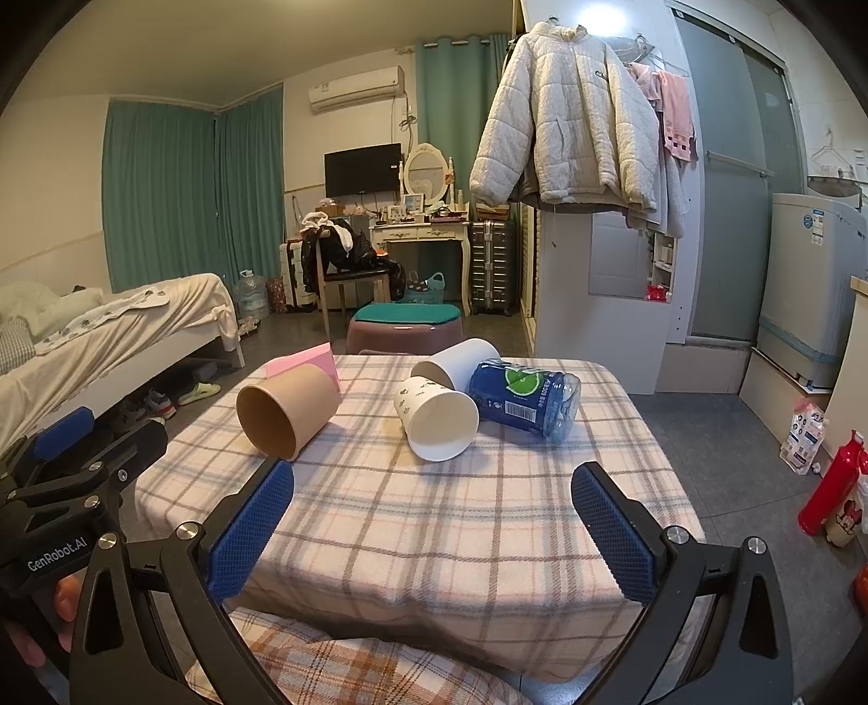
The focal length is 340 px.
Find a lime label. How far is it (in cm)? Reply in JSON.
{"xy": [522, 383], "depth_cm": 33.0}
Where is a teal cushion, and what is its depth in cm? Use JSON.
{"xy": [432, 314], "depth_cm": 92.7}
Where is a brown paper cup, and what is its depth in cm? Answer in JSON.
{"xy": [302, 405], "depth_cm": 31.2}
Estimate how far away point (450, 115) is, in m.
2.243
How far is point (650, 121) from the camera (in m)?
0.742
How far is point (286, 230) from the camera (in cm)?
298.8
